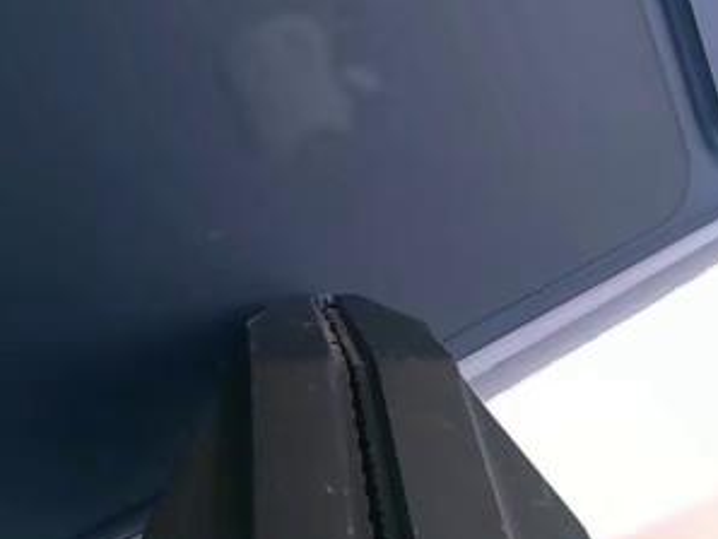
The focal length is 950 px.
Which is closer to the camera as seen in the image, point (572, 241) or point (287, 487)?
point (287, 487)

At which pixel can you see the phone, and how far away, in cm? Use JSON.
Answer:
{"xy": [179, 143], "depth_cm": 9.6}

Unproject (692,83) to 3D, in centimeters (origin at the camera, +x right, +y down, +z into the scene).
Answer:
(4.5, -2.6, 13.7)

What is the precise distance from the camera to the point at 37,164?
88mm

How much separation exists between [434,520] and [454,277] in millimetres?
53

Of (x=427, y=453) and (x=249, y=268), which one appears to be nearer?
(x=427, y=453)

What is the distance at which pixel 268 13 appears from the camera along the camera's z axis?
102mm

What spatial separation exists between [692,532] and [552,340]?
0.10 metres

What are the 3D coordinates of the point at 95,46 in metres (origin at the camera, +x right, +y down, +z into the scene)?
(-0.026, -0.022, 0.092)

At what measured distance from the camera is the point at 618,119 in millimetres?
129

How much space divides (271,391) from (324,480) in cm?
1.0

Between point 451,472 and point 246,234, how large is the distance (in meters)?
0.04

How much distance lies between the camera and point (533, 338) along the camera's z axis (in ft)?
0.39

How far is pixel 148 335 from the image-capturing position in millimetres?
93

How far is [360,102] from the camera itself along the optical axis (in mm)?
107

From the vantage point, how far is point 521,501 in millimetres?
69

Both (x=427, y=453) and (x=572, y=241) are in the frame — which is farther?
(x=572, y=241)

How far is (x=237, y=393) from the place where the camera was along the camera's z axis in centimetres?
7.5
